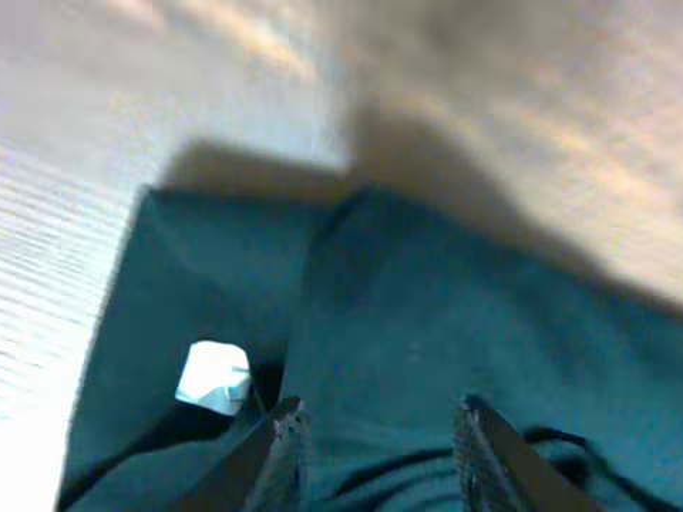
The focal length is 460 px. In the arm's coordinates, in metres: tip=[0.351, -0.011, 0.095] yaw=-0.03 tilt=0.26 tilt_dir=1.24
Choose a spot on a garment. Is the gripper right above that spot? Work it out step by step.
Garment: pixel (410, 317)
Going straight down, the gripper lands at: (366, 326)
Offset right in the picture ≈ 0.014 m
Offset up in the picture ≈ 0.001 m
Picture right, in the arm's axes = (cos(yaw), sin(yaw)) = (cos(-0.03), sin(-0.03)) = (1.000, -0.030)
Picture up, in the arm's axes = (-sin(yaw), cos(yaw)) = (0.030, 1.000)
Move = offset right × picture right + offset up × picture up = 0.014 × (1.000, -0.030) + 0.001 × (0.030, 1.000) = (0.014, 0.001) m
New position = tip + move = (0.351, -0.011) + (0.014, 0.001) = (0.365, -0.010) m
Length of the move = √(0.014² + 0.001²) = 0.014 m
Lined up (within 0.02 m)? 0.014 < 0.02, so yes
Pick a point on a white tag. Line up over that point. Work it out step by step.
White tag: pixel (214, 386)
Going straight down, the gripper lands at: (366, 326)
Offset right in the picture ≈ -0.064 m
Offset up in the picture ≈ -0.043 m
Picture right, in the arm's axes = (cos(yaw), sin(yaw)) = (cos(-0.03), sin(-0.03)) = (1.000, -0.030)
Picture up, in the arm's axes = (-sin(yaw), cos(yaw)) = (0.030, 1.000)
Move = offset right × picture right + offset up × picture up = -0.064 × (1.000, -0.030) + (-0.043) × (0.030, 1.000) = (-0.065, -0.041) m
New position = tip + move = (0.351, -0.011) + (-0.065, -0.041) = (0.286, -0.052) m
Length of the move = √((-0.065)² + (-0.041)²) = 0.077 m
Lined up before moving (within 0.02 m)? 0.077 ≥ 0.02, so no
